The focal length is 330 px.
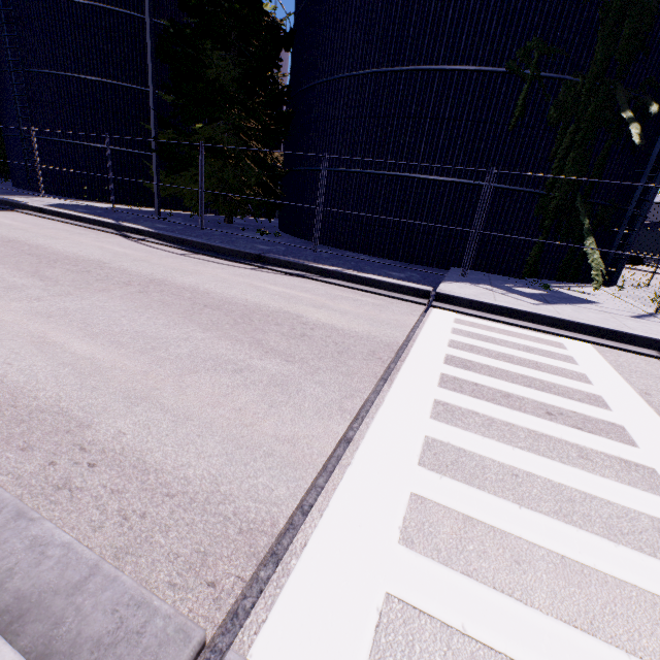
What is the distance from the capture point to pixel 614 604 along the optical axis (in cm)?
172

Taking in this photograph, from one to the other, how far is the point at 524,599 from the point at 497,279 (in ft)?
33.2

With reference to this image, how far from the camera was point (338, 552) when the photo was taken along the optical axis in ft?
5.86

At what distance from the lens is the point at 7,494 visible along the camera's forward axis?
5.79 ft

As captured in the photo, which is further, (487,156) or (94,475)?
(487,156)

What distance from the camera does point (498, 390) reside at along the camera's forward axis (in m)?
3.85

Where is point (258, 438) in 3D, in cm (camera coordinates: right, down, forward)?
(-55, 84, 253)

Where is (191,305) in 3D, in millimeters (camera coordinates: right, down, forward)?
(-2154, -376, 5125)

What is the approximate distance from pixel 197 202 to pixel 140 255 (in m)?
8.77

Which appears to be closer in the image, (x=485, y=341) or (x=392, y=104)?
(x=485, y=341)

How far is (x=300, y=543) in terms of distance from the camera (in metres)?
1.80

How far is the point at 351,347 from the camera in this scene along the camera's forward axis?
14.6ft

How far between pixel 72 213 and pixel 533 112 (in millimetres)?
15368

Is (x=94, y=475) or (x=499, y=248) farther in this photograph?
(x=499, y=248)

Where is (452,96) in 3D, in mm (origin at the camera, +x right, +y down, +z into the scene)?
(3854, -7366, 10406)

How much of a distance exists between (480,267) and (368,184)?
508 centimetres

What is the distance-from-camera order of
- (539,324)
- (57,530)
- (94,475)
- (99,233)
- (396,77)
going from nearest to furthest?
(57,530)
(94,475)
(539,324)
(99,233)
(396,77)

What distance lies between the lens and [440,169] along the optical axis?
11.1 meters

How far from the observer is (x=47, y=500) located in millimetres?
1838

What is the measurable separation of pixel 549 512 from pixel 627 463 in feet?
4.15

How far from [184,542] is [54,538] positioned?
1.94 ft

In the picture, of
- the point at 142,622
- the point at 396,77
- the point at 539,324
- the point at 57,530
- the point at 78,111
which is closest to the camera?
the point at 142,622

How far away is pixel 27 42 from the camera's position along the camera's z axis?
16.8 metres
